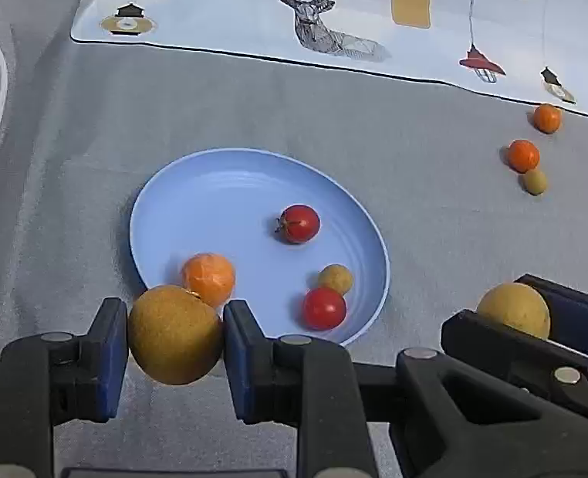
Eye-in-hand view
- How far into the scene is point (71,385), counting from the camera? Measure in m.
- 0.093 metres.
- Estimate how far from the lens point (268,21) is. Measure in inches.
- 26.8 inches.
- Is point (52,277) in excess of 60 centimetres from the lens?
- No.
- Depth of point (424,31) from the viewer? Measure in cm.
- 75.4 centimetres.
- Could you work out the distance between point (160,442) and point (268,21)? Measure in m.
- 0.536 metres.
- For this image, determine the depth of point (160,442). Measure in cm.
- 32.1 centimetres.
